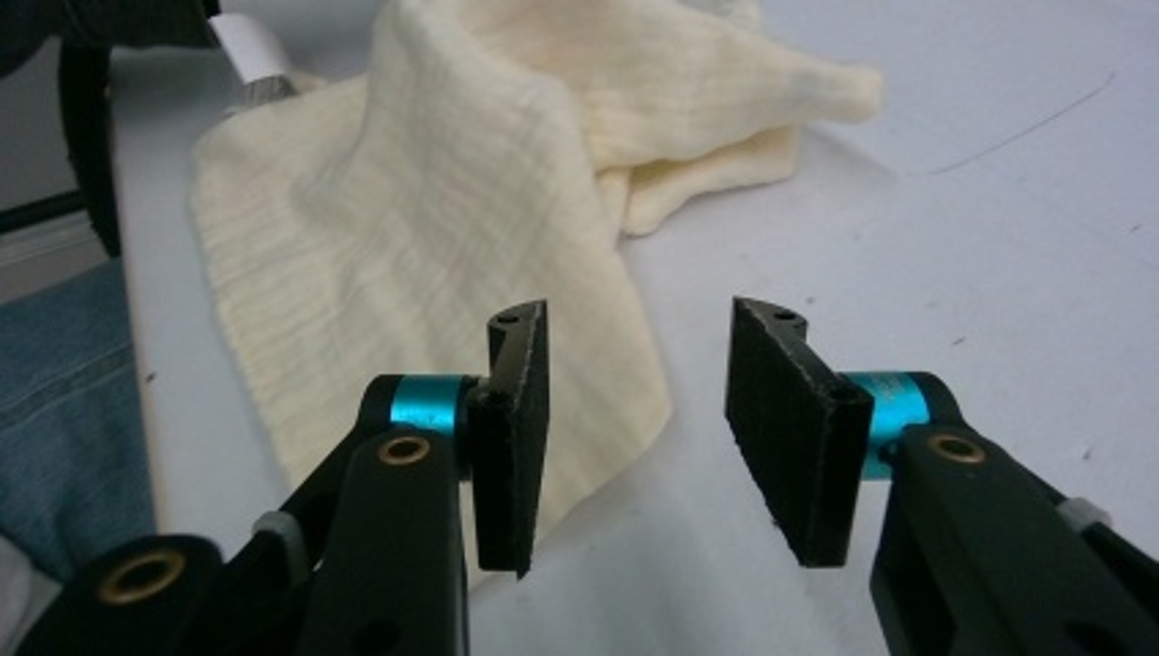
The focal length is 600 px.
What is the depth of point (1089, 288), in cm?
18.8
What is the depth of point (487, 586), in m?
0.146
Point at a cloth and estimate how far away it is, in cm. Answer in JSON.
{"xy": [75, 468], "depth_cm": 28.8}
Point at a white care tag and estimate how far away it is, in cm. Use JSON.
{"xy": [252, 47], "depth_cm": 23.6}
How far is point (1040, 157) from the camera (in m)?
0.228
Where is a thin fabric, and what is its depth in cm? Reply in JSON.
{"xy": [419, 198], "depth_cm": 21.8}
